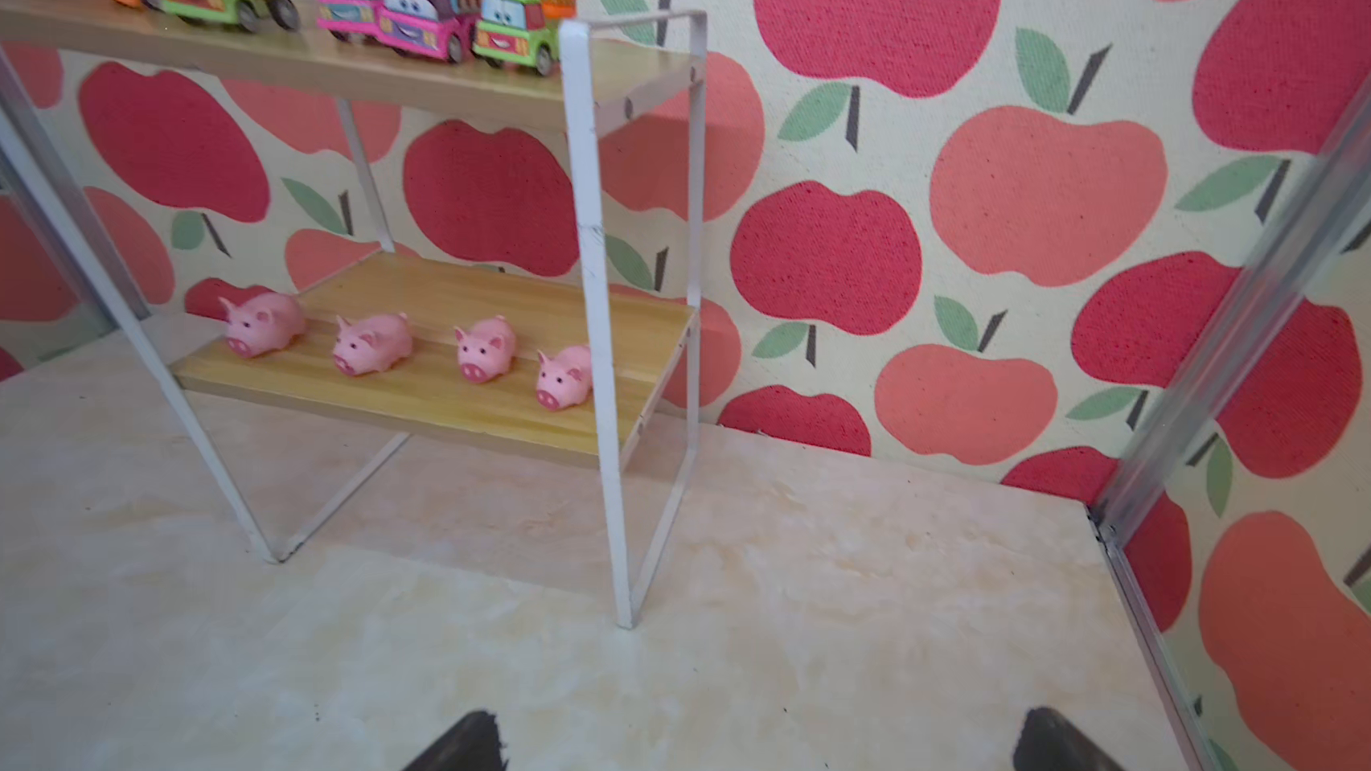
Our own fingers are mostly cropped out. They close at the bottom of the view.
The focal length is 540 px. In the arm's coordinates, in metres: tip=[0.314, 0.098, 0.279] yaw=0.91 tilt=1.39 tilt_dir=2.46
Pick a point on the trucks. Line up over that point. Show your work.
Trucks: at (431, 11)
Going straight down, the gripper lands: below the picture
Gap right in the picture ≈ -0.142 m
Gap up in the picture ≈ 0.238 m
Picture right, in the arm's axes = (cos(yaw), sin(yaw)) = (cos(0.91), sin(0.91)) = (0.614, 0.790)
Picture up, in the arm's axes = (-sin(yaw), cos(yaw)) = (-0.790, 0.614)
Move = gap right × picture right + gap up × picture up = -0.142 × (0.614, 0.790) + 0.238 × (-0.790, 0.614) = (-0.275, 0.034) m
Goal = tip + move = (0.314, 0.098) + (-0.275, 0.034) = (0.039, 0.132) m
Length of the move = √((-0.275)² + 0.034²) = 0.277 m
Lined up already (within 0.02 m)? 0.277 ≥ 0.02, so no
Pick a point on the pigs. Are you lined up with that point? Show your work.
Pigs: at (371, 345)
Going straight down, the gripper lands: below the picture
Gap right in the picture ≈ -0.228 m
Gap up in the picture ≈ 0.258 m
Picture right, in the arm's axes = (cos(yaw), sin(yaw)) = (cos(0.91), sin(0.91)) = (0.614, 0.790)
Picture up, in the arm's axes = (-sin(yaw), cos(yaw)) = (-0.790, 0.614)
Move = gap right × picture right + gap up × picture up = -0.228 × (0.614, 0.790) + 0.258 × (-0.790, 0.614) = (-0.344, -0.022) m
Goal = tip + move = (0.314, 0.098) + (-0.344, -0.022) = (-0.030, 0.076) m
Length of the move = √((-0.344)² + (-0.022)²) = 0.345 m
Lined up (within 0.02 m)? 0.345 ≥ 0.02, so no
